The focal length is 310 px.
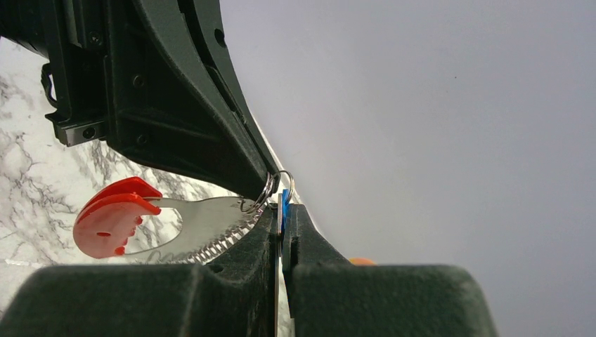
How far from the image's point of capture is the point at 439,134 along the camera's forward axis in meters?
0.652

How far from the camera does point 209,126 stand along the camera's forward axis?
0.454 ft

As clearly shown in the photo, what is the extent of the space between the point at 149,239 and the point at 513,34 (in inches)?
29.29

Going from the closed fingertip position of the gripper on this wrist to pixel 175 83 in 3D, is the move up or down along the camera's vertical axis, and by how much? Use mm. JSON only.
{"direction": "up", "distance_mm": 57}

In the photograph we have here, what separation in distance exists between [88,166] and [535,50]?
80.3cm

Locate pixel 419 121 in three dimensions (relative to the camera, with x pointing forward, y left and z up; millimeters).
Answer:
(666, -262, 107)

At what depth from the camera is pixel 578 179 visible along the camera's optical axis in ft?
1.806

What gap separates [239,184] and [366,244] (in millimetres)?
744

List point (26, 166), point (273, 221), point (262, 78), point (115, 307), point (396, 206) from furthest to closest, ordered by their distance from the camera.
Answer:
point (262, 78)
point (396, 206)
point (26, 166)
point (273, 221)
point (115, 307)

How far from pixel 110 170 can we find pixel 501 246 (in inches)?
31.57

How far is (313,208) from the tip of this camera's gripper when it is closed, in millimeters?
750

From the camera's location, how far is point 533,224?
611 mm

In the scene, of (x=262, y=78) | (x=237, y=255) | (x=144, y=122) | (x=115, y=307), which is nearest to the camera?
(x=115, y=307)

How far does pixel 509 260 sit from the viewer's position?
25.77 inches

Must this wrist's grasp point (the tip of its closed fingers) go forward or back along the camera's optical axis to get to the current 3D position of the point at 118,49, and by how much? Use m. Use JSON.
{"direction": "back", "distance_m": 0.023}

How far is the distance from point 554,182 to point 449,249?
10.04 inches

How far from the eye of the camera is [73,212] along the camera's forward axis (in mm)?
477

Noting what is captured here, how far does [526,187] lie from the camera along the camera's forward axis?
599 millimetres

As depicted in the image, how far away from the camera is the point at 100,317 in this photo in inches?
1.21

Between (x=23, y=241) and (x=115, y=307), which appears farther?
(x=23, y=241)

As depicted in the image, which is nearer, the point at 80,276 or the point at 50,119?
the point at 80,276

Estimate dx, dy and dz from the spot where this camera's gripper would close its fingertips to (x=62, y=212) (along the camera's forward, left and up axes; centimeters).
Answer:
(31.7, 36.1, -4.6)

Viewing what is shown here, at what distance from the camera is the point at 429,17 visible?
1.952 feet

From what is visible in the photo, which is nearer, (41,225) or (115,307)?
(115,307)

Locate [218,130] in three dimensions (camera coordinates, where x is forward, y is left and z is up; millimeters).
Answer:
(137, 37, 18)

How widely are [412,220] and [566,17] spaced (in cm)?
47.6

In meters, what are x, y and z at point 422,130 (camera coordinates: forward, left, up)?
(0.669, -0.270, 0.087)
